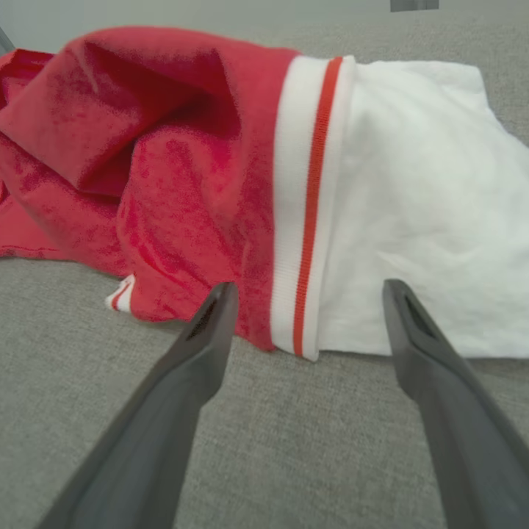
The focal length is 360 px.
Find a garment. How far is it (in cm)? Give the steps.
Location: (198, 160)
Endpoints: (270, 348), (306, 57)
Span in the image = sqrt((306 - 270)**2 + (348 - 57)**2) = 293 px
Physical span ~ 9.4 cm
Distance = focal length * physical span / span in the image = 360 * 9.4 / 293 = 11.5 cm
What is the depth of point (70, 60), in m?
0.124
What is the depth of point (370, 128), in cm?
9.7
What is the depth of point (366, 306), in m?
0.115
